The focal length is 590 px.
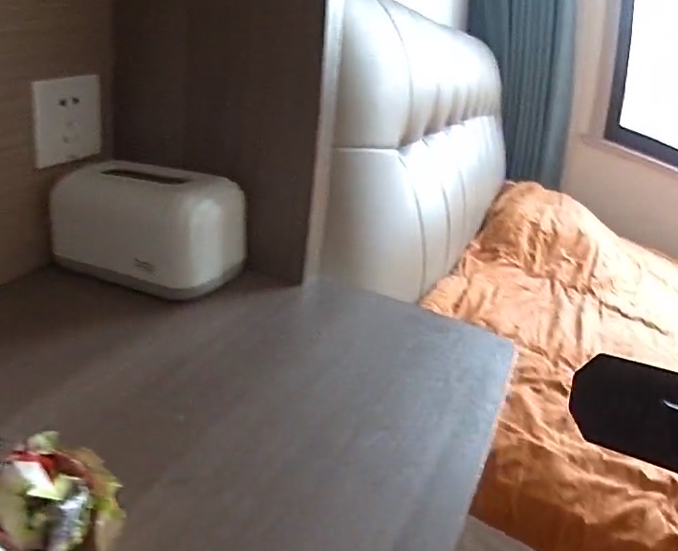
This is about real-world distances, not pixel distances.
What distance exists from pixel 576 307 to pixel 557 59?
1266mm

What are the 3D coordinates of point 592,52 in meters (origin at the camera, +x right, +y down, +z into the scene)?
(1.096, -0.973, 2.202)

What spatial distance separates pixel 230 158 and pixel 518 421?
0.598 meters

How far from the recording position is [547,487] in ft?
2.511

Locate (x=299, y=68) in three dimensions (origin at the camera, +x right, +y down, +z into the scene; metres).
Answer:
(-0.025, -0.180, 0.491)

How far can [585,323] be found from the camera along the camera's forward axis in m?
1.277

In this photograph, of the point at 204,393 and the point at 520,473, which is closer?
the point at 204,393

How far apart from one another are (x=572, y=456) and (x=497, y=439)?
0.128 m

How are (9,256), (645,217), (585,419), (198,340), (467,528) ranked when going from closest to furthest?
(585,419)
(198,340)
(9,256)
(467,528)
(645,217)

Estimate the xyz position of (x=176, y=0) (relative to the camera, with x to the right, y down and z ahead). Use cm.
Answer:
(-13.5, -26.9, 50.6)

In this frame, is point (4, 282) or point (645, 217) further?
point (645, 217)

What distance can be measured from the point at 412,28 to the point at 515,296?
2.141ft

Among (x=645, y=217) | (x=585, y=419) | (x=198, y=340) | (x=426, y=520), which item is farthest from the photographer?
(x=645, y=217)

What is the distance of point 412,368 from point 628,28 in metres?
2.394

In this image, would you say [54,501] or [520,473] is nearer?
[54,501]

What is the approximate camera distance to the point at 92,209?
486 mm

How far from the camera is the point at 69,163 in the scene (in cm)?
52.6

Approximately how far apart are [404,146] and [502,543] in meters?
0.639

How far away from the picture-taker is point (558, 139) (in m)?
2.282

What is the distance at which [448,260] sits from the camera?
1.245 meters

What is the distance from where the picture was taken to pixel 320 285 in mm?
566

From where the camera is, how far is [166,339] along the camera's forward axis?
43.3cm

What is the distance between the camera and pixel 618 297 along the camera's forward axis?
1.500 metres
